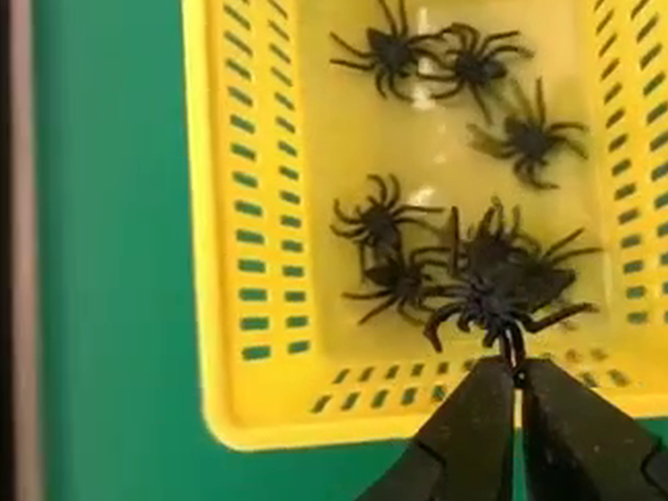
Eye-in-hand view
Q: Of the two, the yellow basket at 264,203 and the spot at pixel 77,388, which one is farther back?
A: The spot at pixel 77,388
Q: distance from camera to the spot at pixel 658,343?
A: About 15.1 cm
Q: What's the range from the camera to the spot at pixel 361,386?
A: About 17.2 cm
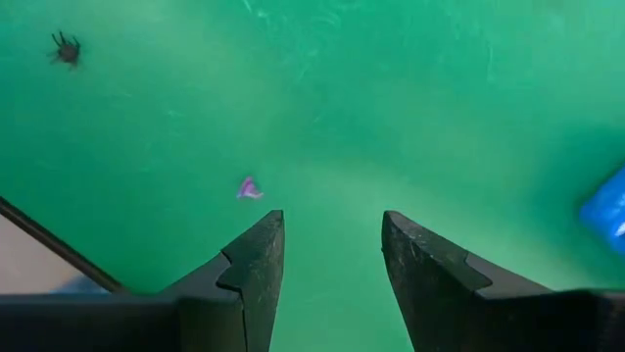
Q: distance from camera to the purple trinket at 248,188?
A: About 30.8 cm
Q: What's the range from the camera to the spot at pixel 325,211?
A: About 30.8 cm
